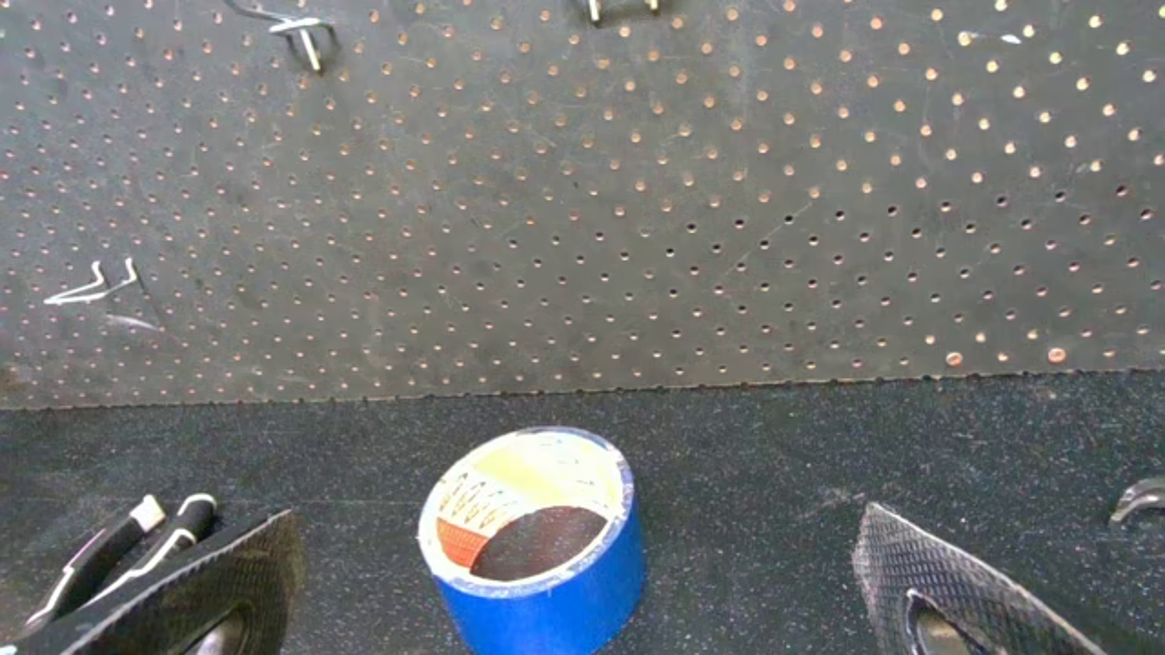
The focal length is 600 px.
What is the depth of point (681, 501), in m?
0.296
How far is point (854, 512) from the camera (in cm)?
27.4
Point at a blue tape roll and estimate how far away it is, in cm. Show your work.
Pixel: (556, 612)
Edges: (427, 556), (640, 530)
Size in the image = √((640 − 427)² + (556 − 530)²) = 215 px
Physical size ≈ 8.3 cm
Depth = focal length × physical size / size in the image = 600 × 8.3 / 215 = 23.2 cm
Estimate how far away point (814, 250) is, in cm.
32.1
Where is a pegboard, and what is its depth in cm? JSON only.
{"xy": [761, 191], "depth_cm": 31.1}
